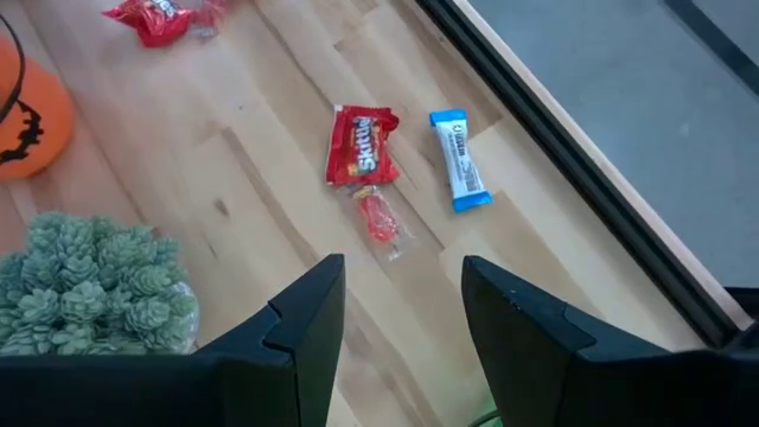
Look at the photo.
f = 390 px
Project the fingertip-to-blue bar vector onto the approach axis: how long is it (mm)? 234
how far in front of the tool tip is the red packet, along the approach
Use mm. 251
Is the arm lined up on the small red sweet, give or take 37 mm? no
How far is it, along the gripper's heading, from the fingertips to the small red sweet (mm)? 228
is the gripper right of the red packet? yes
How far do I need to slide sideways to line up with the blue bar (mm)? right by 60
